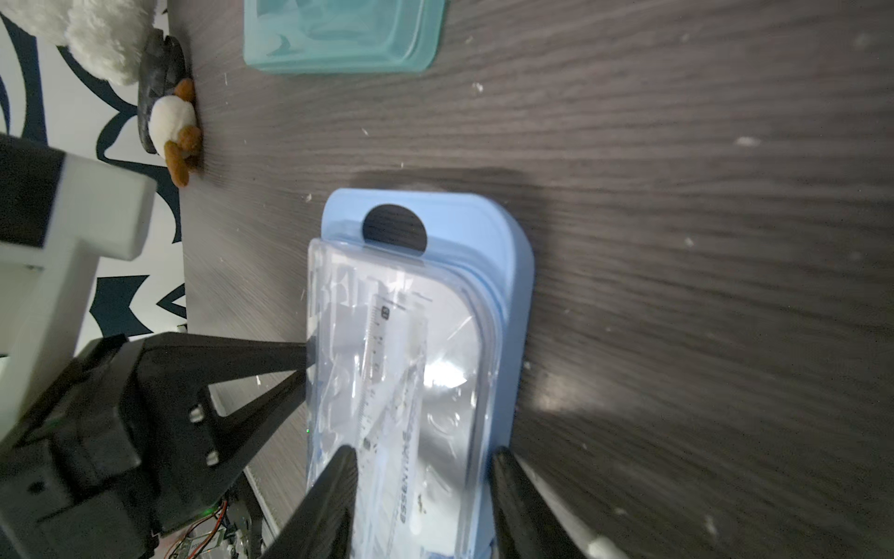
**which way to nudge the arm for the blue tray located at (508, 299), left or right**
right

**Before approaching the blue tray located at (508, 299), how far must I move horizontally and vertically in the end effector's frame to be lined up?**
right 2.0 cm, up 4.6 cm

